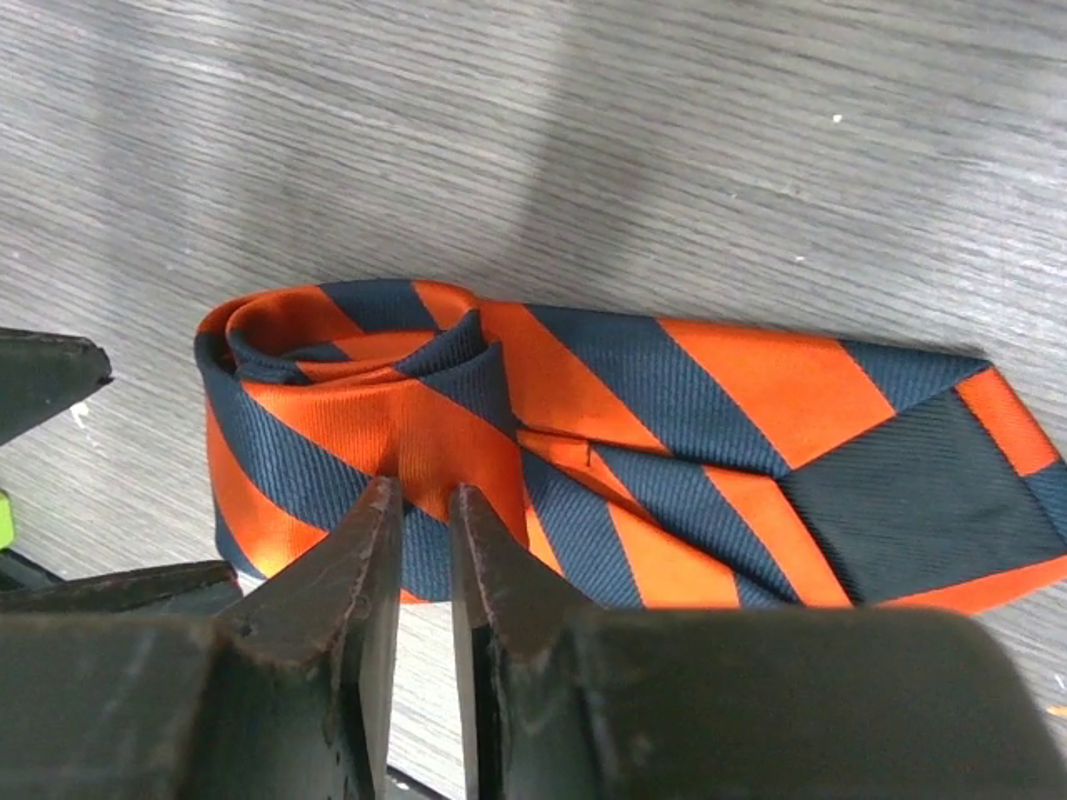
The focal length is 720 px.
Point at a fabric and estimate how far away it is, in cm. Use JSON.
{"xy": [719, 465], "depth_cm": 16.1}
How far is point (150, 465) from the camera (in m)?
0.251
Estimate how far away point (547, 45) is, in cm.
14.2
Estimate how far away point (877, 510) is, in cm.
15.2
